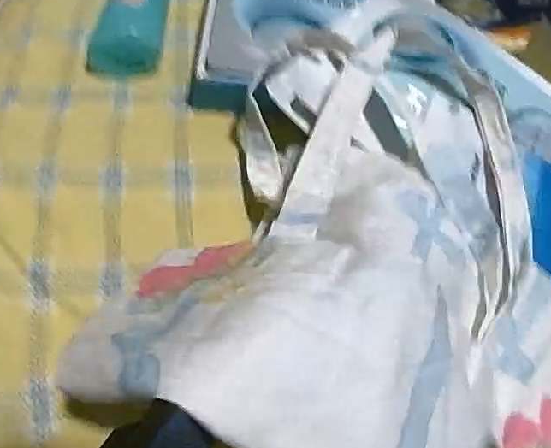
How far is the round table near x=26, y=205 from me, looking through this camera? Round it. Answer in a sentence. Seen from the camera, the round table near x=26, y=205 lies at a depth of 20 centimetres.
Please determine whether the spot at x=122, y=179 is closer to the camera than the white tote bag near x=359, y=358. No.
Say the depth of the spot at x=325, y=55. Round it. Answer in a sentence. The range from the camera to the spot at x=325, y=55 is 22 centimetres.
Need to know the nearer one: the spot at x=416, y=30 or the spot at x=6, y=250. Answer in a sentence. Of the spot at x=416, y=30 and the spot at x=6, y=250, the lower depth value goes to the spot at x=6, y=250.
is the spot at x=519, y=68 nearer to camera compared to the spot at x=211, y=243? No.
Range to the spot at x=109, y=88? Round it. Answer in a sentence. The z-distance from the camera to the spot at x=109, y=88 is 24 centimetres.
